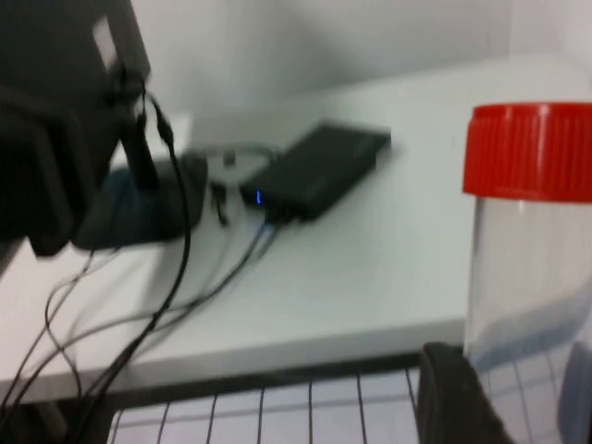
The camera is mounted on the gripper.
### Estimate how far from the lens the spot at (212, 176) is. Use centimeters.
75.5 centimeters, roughly.

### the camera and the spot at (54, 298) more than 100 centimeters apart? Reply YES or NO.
NO

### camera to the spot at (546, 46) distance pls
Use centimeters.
Close to 86.7 centimeters.

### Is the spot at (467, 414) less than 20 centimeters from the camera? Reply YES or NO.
YES

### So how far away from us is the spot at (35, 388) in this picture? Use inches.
19.7 inches, roughly.

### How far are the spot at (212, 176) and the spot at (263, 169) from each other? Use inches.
Just about 3.8 inches.

